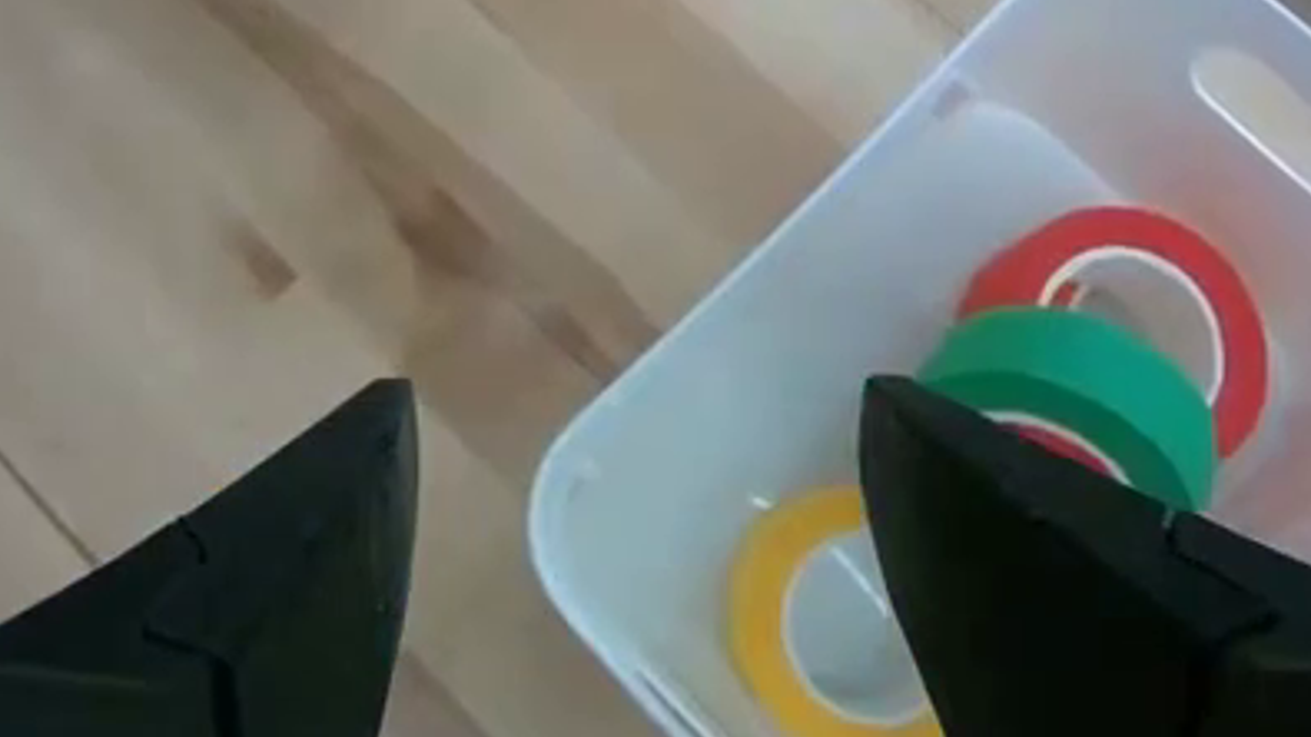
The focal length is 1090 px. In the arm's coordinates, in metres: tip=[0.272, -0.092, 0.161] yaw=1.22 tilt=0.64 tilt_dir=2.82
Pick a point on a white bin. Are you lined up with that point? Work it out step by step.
White bin: at (675, 423)
Spot straight below the gripper: (619, 519)
Offset right in the picture: about 0.014 m
Offset up in the picture: about 0.024 m
Picture right, in the arm's axes = (cos(yaw), sin(yaw)) = (cos(1.22), sin(1.22)) = (0.344, 0.939)
Picture up, in the arm's axes = (-sin(yaw), cos(yaw)) = (-0.939, 0.344)
Move = offset right * picture right + offset up * picture up = 0.014 * (0.344, 0.939) + 0.024 * (-0.939, 0.344) = (-0.018, 0.021) m
New position = tip + move = (0.272, -0.092) + (-0.018, 0.021) = (0.254, -0.071) m
Distance to move = sqrt((-0.018)^2 + 0.021^2) = 0.028 m
Lined up (within 0.02 m)? 0.028 >= 0.02, so no
